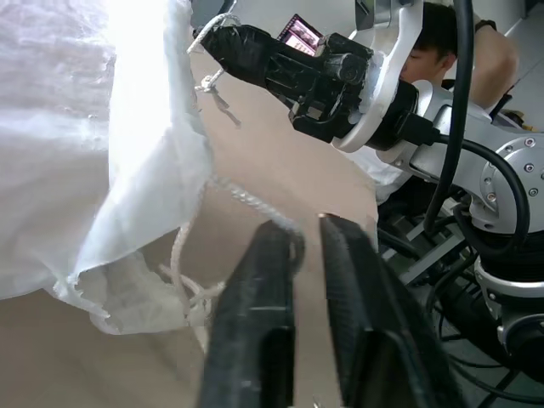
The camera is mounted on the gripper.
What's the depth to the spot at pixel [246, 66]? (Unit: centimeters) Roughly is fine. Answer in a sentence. The camera sees the spot at pixel [246, 66] at a depth of 19 centimeters.
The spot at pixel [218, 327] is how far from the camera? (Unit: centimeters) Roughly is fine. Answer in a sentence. From the lens, the spot at pixel [218, 327] is about 6 centimeters away.
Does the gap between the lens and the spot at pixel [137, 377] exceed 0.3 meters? No
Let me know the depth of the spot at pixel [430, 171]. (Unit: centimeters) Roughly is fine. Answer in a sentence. The spot at pixel [430, 171] is at a depth of 22 centimeters.
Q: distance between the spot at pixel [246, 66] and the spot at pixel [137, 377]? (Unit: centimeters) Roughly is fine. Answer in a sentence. A string stretched from the spot at pixel [246, 66] to the spot at pixel [137, 377] would measure 16 centimeters.
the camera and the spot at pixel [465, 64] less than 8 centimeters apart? No
